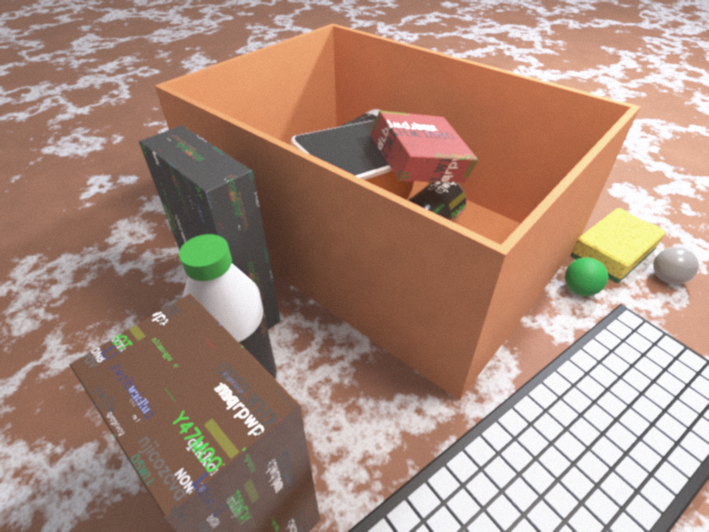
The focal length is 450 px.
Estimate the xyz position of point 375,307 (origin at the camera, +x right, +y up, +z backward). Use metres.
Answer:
(0.018, -0.036, -0.392)

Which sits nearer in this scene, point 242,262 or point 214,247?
point 214,247

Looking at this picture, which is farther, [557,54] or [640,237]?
[557,54]

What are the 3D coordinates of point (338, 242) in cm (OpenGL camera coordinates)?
(-1.3, 2.0, -37.5)

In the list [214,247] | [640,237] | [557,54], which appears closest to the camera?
[214,247]

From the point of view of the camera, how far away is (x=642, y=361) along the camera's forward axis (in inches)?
15.36

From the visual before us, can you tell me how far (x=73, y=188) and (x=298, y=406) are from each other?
574 mm

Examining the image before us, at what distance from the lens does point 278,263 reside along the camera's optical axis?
0.473 meters

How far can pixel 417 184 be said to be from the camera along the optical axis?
0.611 meters

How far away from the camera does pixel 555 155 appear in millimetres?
475

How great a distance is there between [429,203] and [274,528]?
1.140 ft

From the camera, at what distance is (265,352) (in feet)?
1.128

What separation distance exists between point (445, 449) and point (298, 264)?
216mm

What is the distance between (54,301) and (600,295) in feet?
1.871

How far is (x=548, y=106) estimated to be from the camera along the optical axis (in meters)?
0.453

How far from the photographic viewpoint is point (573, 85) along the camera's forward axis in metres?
0.854

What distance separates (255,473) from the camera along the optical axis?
0.205m

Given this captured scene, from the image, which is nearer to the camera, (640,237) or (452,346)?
(452,346)

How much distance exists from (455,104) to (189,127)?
0.296 m

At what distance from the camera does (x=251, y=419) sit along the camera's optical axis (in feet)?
0.643

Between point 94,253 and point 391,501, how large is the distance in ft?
1.401

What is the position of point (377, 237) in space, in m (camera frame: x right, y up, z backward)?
(0.017, 0.022, -0.337)

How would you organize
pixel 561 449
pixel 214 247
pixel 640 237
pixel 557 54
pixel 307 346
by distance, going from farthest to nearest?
pixel 557 54 → pixel 640 237 → pixel 307 346 → pixel 561 449 → pixel 214 247
